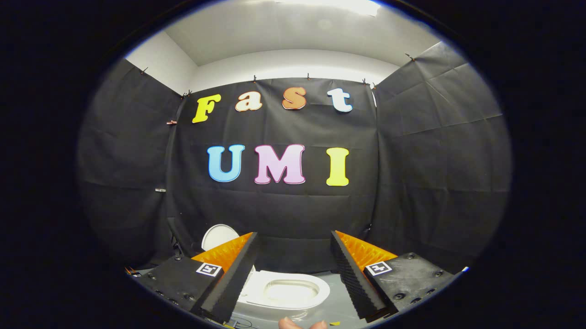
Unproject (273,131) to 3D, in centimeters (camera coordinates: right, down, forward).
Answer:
(-14.6, -28.5, 110.7)

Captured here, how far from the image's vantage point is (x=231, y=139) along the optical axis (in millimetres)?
1105

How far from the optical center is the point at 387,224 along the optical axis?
32.31 inches

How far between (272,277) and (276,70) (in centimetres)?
196.3

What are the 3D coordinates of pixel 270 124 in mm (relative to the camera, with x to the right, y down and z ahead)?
(-178, -358, 1121)

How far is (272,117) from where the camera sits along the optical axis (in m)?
1.134

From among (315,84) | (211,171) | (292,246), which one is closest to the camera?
(292,246)

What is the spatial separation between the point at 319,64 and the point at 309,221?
5.732 feet

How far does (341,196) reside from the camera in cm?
98.9

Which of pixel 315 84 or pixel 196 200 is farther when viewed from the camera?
pixel 315 84

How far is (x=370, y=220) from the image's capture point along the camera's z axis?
961mm

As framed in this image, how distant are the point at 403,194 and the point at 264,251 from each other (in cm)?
109.2

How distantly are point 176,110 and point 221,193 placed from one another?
1191 millimetres

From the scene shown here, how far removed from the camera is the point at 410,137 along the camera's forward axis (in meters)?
0.739

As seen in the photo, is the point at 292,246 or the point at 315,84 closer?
the point at 292,246

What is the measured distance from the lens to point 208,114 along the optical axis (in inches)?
45.97

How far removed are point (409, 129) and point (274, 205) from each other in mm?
1105

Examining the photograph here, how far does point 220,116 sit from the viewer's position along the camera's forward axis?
1154mm

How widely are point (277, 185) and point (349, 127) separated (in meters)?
0.741

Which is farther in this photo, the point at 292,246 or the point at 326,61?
the point at 326,61

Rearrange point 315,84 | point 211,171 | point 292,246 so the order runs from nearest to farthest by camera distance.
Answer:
point 292,246 < point 211,171 < point 315,84

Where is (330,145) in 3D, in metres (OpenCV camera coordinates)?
(0.269, -0.164, 1.063)

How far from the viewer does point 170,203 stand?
986 millimetres
